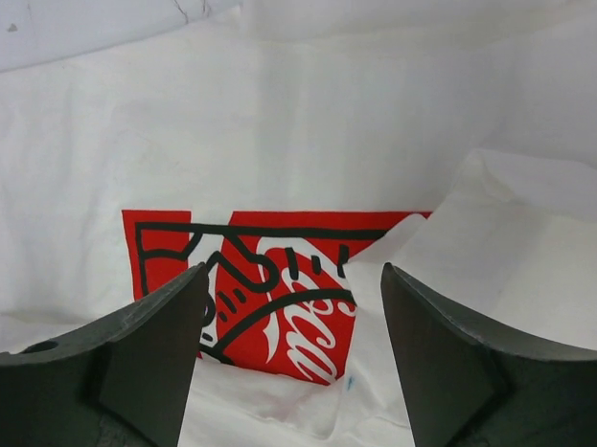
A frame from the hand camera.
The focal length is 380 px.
What's the depth of the surface at (279, 229) in this frame? Use millimetres.
Answer: 237
Report the point-to-point distance between the surface at (279, 404) and the surface at (285, 335). Use millimetres.
Answer: 56
What is the depth value of the surface at (361, 16)? Use millimetres.
Answer: 190
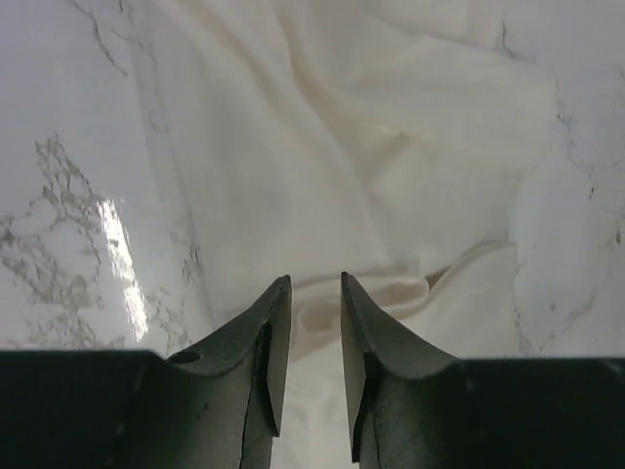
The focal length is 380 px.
What's the depth of the surface at (314, 304) in this frame? Use millimetres.
Answer: 220
Report the point-to-point distance between the surface at (294, 418) and the surface at (434, 118). Use millimetres.
Answer: 221
What is the depth value of the surface at (98, 106)? Use millimetres.
Answer: 190
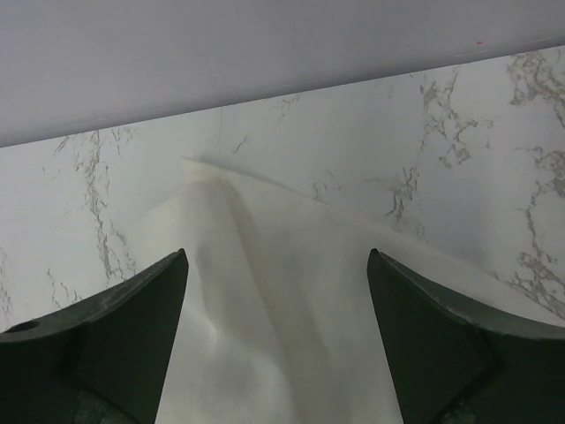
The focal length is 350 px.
What's the depth of the surface at (536, 215) in this frame? Use millimetres.
Answer: 135
Report the point-to-point distance between the surface at (177, 49) and the surface at (471, 156). Use millimetres.
Answer: 141
What is the depth value of the surface at (471, 156)? Use millimetres.
Answer: 148
